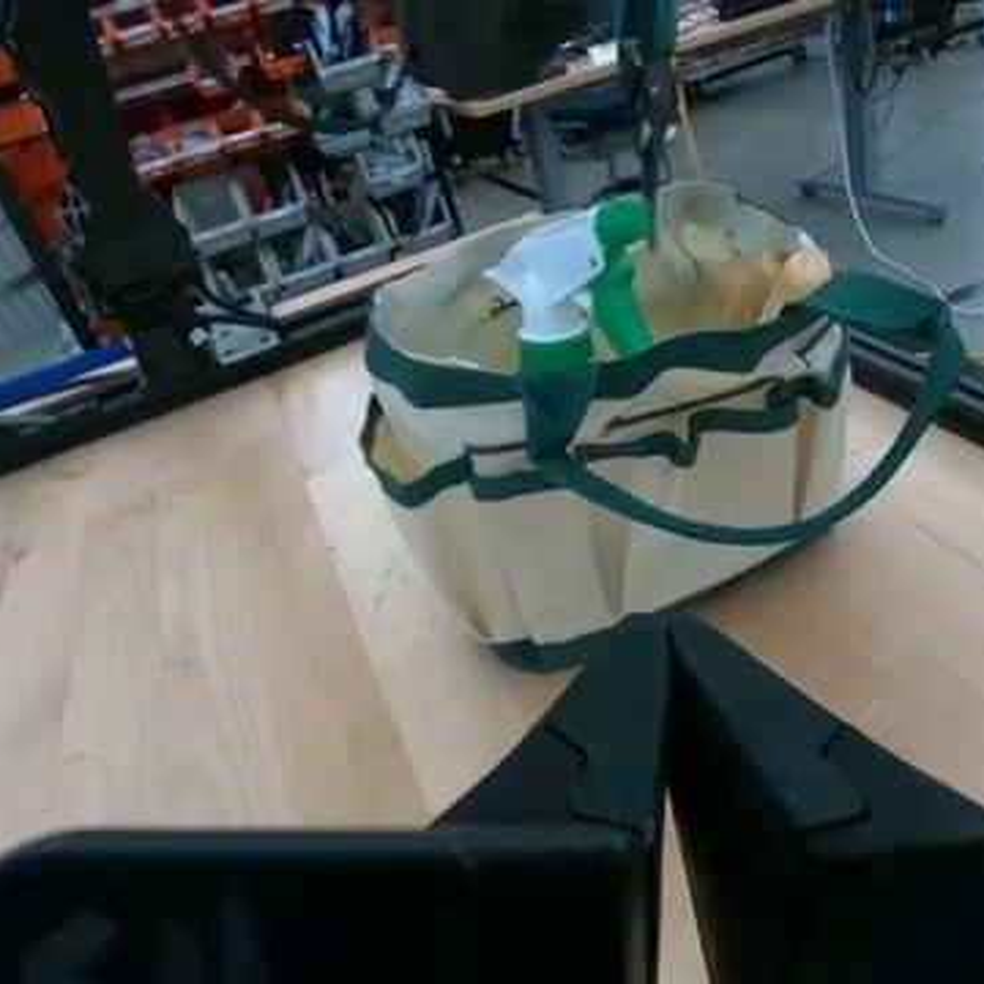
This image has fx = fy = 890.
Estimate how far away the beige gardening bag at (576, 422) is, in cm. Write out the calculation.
Actual span ≈ 17.7 cm
Opposite edges: (396, 517), (857, 276)
Apparent span = √((857 - 396)² + (517 - 276)²) = 520 px
Distance = focal length · actual span / apparent span = 890 · 17.7 / 520 = 30.3 cm
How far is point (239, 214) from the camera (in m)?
2.156
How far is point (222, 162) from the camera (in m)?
2.112
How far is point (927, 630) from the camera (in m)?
0.340
